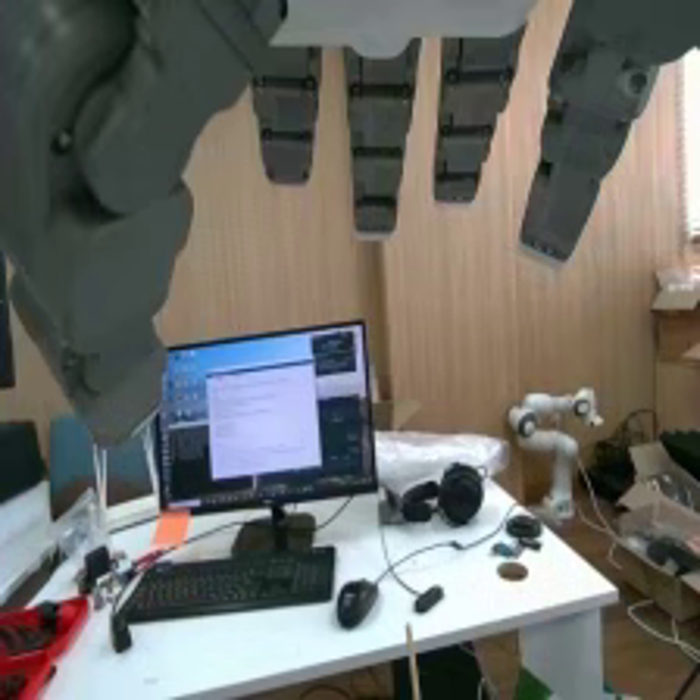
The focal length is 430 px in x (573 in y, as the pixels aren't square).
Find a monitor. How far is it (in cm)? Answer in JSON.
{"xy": [276, 420], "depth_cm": 107.3}
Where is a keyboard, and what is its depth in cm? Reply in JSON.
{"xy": [270, 579], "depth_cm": 91.2}
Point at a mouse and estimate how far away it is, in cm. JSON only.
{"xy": [354, 601], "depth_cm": 78.8}
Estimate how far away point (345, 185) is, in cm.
273.4
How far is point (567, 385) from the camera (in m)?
2.933
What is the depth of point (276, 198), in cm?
268.6
